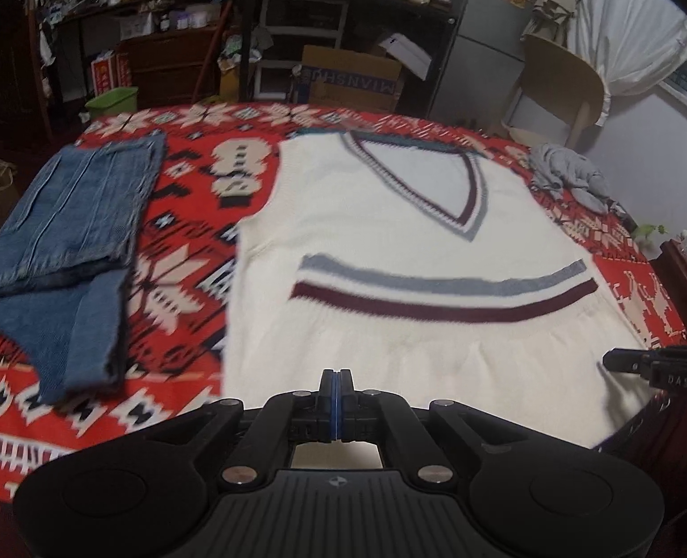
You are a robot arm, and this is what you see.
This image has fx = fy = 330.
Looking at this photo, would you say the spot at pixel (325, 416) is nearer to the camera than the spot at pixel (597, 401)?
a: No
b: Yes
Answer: b
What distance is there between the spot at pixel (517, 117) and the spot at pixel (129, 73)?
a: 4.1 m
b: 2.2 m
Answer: b
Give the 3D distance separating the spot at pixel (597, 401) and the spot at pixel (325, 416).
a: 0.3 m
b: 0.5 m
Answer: a
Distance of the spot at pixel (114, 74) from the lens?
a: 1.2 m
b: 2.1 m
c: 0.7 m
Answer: a
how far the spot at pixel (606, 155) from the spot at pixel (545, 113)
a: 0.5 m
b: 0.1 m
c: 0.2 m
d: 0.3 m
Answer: a
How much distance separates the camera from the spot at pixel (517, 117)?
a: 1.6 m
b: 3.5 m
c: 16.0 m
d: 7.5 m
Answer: a
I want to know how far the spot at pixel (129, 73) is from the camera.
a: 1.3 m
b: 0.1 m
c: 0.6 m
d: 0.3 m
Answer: a
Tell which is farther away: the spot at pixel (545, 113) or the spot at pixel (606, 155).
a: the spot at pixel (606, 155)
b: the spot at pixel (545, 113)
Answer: b
